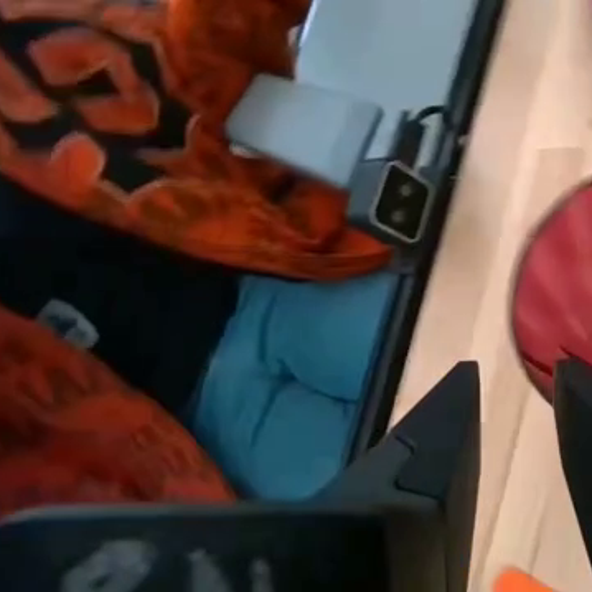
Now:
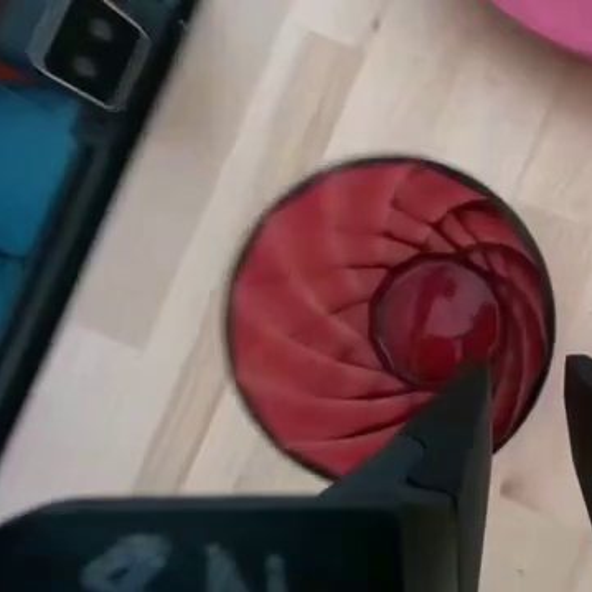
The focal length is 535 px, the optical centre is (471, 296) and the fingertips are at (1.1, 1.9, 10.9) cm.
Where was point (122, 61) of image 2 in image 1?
[420, 208]
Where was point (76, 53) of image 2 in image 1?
[393, 209]
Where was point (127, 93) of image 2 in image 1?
[424, 226]
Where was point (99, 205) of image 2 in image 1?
[411, 316]
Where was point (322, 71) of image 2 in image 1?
[554, 174]
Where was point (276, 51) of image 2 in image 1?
[518, 171]
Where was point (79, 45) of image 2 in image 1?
[394, 203]
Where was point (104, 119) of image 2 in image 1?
[410, 254]
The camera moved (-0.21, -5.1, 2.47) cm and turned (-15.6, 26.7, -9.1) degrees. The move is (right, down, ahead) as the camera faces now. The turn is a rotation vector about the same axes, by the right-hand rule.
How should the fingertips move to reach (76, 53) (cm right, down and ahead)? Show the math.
In image 1: (393, 209)
Lens distortion: small
Without the rotation = (393, 209) rotated by (15.6, -26.7, 9.1) degrees = (106, -31)
Shift in y = -31 − 53 = -84 px
Pixels from centre = -31 − 296 = -327 px
Depth = (focal length × move down − pixels from centre × move ahead) ÷ shift = (535 × (-5.1) − (-327) × 2.47) ÷ (-84) = (-2728.5 − (-807.69)) ÷ (-84) = -1920.81 ÷ (-84) = 22.9 cm
Right of the camera ≈ -17.1 cm
Down from the camera ≈ -10.5 cm
Offset = (right, down, depth) − fingertips = (-17.1, -10.5, 22.9) − (1.1, 1.9, 10.9) = (-18.2, -12.4, 12.0) cm
Between the fingers? no
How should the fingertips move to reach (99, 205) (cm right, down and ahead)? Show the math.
In image 1: (411, 316)
Lens distortion: small
Without the rotation = (411, 316) rotated by (15.6, -26.7, 9.1) degrees = (124, 120)
Shift in y = 120 − 205 = -85 px
Pixels from centre = 120 − 296 = -176 px
Depth = (focal length × move down − pixels from centre × move ahead) ÷ shift = (535 × (-5.1) − (-176) × 2.47) ÷ (-85) = (-2728.5 − (-434.72)) ÷ (-85) = -2293.78 ÷ (-85) = 27.0 cm
Right of the camera ≈ -19.0 cm
Down from the camera ≈ -4.7 cm
Offset = (right, down, depth) − fingertips = (-19.0, -4.7, 27.0) − (1.1, 1.9, 10.9) = (-20.1, -6.6, 16.1) cm
Between the fingers? no
